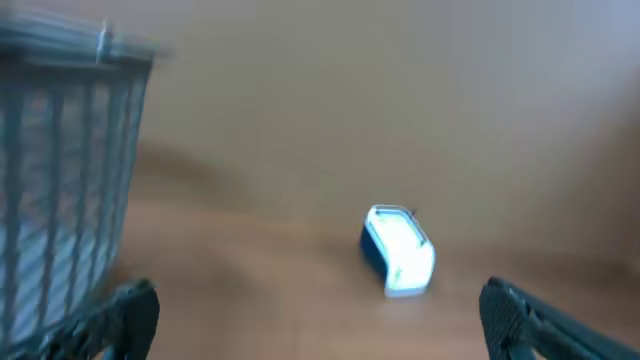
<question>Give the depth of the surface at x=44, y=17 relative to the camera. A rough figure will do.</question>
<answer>484mm from the camera.</answer>
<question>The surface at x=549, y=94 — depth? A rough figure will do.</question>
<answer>The surface at x=549, y=94 sits about 650mm away.</answer>
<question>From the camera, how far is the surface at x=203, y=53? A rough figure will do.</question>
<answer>537mm or so.</answer>
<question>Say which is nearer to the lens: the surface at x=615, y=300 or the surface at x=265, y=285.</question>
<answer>Looks like the surface at x=265, y=285.</answer>
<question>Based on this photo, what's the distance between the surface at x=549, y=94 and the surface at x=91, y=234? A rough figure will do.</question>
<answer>792mm or so.</answer>
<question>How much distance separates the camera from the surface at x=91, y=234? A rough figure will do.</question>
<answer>The depth is 290mm.</answer>
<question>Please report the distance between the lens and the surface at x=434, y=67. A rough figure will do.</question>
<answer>That's 603mm.</answer>
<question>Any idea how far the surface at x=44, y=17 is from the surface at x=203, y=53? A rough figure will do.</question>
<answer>230mm</answer>
